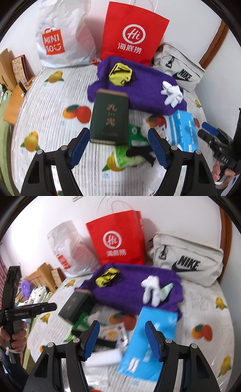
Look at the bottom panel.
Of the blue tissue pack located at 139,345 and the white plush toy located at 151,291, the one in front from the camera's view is the blue tissue pack.
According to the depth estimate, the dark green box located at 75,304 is 26cm from the camera.
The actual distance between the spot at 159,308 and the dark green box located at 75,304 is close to 25cm.
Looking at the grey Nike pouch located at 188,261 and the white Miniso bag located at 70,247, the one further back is the white Miniso bag.
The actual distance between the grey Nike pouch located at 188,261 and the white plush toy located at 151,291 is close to 20cm.
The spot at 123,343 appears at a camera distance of 22cm.
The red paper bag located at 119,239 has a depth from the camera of 33cm.
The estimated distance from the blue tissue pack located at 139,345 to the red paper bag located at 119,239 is 37cm.
